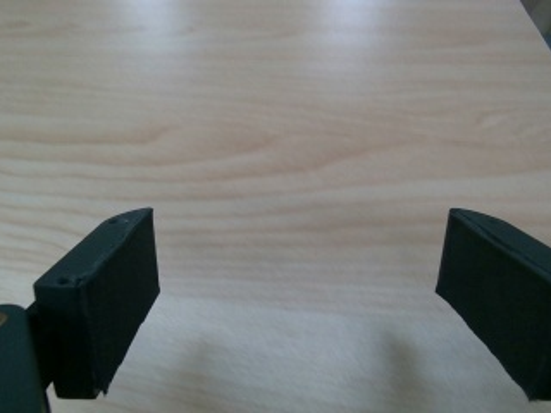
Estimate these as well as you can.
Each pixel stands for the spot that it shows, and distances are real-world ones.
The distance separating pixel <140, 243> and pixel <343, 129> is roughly 4.8 in.
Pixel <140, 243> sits 3.4 in from the camera.
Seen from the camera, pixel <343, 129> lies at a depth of 7.0 in.
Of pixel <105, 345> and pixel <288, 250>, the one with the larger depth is pixel <288, 250>.
